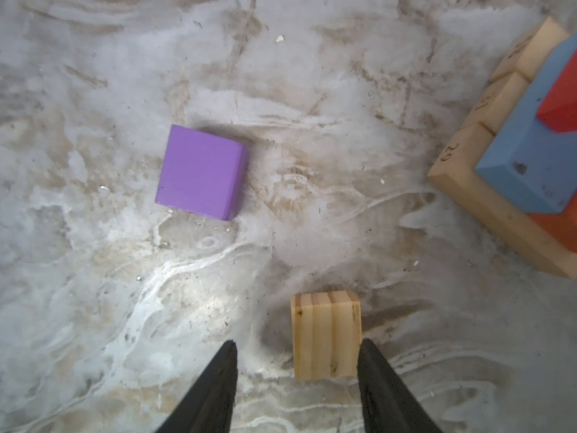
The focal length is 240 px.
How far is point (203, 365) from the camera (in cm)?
11.4
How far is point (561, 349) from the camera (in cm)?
12.3
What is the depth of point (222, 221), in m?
0.111
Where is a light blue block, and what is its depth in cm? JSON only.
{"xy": [535, 164], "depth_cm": 8.7}
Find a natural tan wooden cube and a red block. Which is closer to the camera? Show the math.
Natural tan wooden cube: pixel (326, 314), depth: about 10.1 cm
Red block: pixel (576, 101), depth: about 7.3 cm
Comparison: 7.3 < 10.1
Answer: red block
